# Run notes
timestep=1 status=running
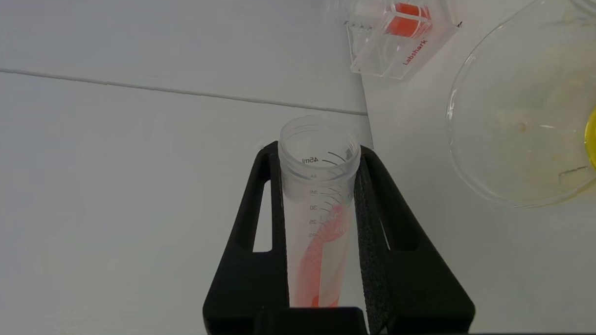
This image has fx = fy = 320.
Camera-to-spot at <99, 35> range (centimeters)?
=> 38.9 cm.
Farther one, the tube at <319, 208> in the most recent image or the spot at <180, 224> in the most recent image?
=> The spot at <180, 224> in the most recent image.
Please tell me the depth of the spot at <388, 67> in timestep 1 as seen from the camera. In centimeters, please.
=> 35.1 cm.
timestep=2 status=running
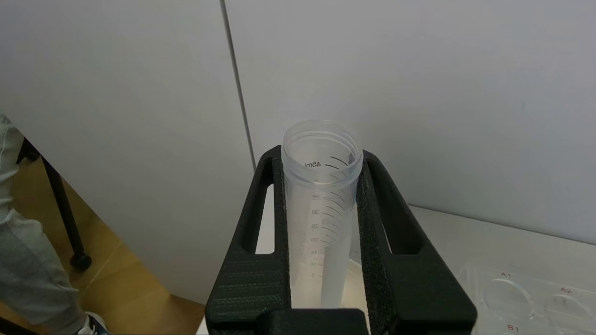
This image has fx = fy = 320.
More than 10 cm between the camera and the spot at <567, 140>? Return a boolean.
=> True
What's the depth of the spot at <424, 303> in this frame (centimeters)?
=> 6.6 cm.
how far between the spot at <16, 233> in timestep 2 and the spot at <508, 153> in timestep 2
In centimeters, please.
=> 91.9 cm.
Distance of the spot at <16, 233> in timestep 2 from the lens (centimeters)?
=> 68.1 cm.
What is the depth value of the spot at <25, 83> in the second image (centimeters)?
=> 41.5 cm.
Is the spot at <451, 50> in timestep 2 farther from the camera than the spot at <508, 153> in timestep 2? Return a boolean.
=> False
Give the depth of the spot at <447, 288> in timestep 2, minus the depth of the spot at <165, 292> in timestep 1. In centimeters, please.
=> -23.7 cm.
